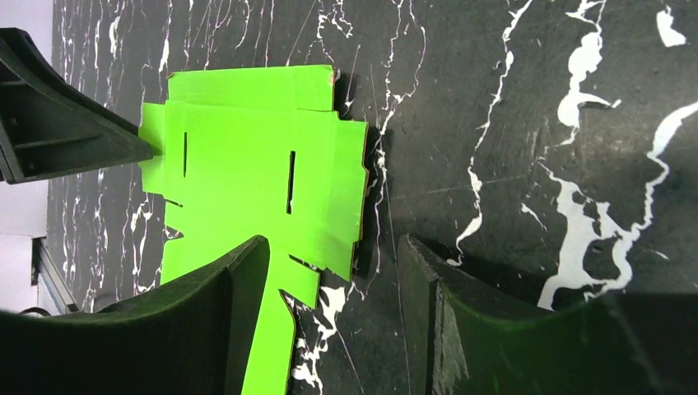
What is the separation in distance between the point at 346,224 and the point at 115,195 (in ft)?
1.062

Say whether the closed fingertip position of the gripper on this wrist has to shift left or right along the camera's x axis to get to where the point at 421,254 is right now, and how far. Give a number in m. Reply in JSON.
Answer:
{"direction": "right", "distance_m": 0.031}

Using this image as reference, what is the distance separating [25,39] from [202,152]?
14.8 cm

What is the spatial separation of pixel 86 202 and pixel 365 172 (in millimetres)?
439

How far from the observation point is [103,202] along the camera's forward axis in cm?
40.3

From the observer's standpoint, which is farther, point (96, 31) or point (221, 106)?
point (96, 31)

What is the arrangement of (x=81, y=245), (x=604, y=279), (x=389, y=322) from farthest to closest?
(x=81, y=245)
(x=389, y=322)
(x=604, y=279)

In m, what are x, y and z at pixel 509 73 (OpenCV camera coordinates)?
(0.056, -0.045, 0.125)

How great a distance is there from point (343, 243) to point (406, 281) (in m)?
0.048

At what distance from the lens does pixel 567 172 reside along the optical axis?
0.115 meters

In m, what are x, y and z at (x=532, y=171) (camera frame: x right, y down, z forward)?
(0.062, -0.010, 0.121)

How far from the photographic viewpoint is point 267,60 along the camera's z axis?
20.9 cm

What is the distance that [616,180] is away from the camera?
0.350 feet

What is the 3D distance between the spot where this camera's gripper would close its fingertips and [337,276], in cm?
3.6

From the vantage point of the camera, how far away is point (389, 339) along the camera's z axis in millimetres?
161

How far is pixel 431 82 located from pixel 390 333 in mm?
110

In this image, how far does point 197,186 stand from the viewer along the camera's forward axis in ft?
0.850

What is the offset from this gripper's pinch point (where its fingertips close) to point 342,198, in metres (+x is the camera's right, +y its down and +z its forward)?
(0.004, -0.019, 0.021)

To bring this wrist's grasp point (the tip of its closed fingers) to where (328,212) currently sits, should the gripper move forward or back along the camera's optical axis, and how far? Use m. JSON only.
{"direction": "forward", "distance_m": 0.027}

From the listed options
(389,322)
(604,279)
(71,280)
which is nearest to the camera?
(604,279)

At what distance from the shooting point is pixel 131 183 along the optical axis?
1.139 ft

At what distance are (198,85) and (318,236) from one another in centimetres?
15.0

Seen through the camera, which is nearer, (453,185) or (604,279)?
(604,279)

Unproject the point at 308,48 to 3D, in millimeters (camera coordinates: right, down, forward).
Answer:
(-22, -80, 187)

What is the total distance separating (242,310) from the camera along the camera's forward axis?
0.362 ft

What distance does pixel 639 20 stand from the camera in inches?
4.01

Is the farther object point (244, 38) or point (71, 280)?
point (71, 280)
